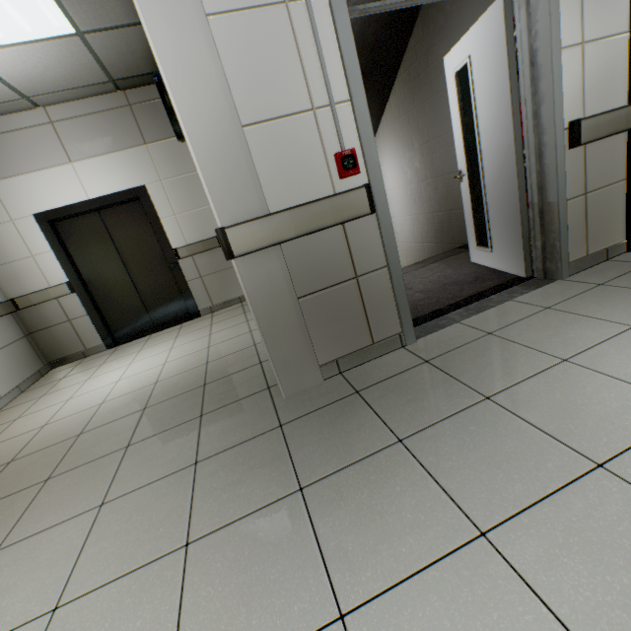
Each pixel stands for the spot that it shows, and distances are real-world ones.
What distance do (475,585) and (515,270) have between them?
2740 mm

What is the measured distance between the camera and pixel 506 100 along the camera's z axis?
95.4 inches

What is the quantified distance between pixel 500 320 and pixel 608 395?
93cm

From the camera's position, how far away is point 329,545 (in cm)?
112

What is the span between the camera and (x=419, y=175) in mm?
5008

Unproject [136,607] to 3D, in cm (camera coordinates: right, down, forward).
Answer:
(-63, 103, 111)

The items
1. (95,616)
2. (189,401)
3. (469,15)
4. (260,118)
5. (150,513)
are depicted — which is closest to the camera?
(95,616)

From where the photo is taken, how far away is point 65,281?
461cm

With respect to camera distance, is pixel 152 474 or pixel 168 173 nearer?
pixel 152 474

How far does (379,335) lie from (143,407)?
6.61 feet

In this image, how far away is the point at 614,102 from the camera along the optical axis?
2.35 metres

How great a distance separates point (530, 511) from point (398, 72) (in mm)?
5558

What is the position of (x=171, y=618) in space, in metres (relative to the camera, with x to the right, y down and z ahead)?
(-0.48, 1.00, 1.04)

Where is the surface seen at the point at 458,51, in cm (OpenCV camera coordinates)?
(129, -236, 283)

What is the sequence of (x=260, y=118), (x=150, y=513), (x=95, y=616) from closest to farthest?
(x=95, y=616) → (x=150, y=513) → (x=260, y=118)

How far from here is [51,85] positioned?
146 inches

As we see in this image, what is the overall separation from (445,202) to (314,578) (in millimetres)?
4850

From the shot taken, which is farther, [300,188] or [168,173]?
[168,173]

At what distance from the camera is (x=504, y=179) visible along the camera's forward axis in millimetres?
2715

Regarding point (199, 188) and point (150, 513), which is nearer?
point (150, 513)

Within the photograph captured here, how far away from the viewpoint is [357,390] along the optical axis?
1.95m

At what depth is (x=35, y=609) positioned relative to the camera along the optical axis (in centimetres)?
121

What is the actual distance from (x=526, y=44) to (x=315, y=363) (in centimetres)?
263
